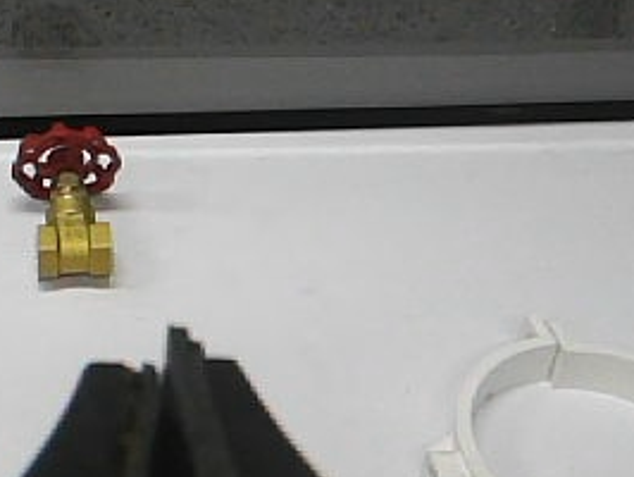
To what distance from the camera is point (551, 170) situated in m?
0.635

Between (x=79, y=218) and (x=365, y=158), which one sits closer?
(x=79, y=218)

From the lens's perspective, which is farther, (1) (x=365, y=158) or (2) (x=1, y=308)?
(1) (x=365, y=158)

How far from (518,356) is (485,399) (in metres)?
0.022

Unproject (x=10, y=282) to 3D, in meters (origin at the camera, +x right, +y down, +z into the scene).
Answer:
(-0.137, 0.020, 0.515)

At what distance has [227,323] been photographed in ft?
1.682

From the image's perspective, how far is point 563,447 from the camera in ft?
1.581

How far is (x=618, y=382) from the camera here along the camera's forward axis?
19.93 inches

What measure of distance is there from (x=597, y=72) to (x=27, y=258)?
0.335 meters

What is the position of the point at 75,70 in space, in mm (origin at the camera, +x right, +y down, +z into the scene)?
(-125, -87, 592)

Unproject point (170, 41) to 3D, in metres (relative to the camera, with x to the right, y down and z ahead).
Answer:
(-0.074, -0.100, 0.588)

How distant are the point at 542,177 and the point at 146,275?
0.221m

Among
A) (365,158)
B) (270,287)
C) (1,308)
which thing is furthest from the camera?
(365,158)

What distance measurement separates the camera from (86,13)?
0.567m

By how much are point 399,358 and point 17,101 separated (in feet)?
0.795

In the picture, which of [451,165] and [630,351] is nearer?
[630,351]

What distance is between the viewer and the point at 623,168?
643 mm

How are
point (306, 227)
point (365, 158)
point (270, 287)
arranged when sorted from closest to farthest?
point (270, 287) → point (306, 227) → point (365, 158)

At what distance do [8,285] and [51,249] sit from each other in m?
0.028

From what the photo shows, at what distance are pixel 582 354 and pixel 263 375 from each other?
0.130 metres

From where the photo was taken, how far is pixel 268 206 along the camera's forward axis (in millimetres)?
584

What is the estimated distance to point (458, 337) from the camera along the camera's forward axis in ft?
1.719

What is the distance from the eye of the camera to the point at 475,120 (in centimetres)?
67.2
